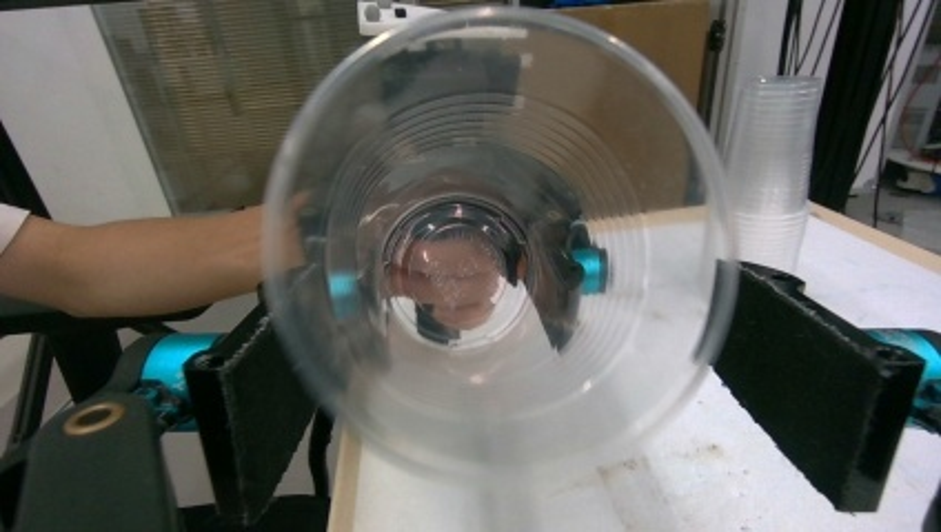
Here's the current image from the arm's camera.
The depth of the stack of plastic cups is 352 millimeters.
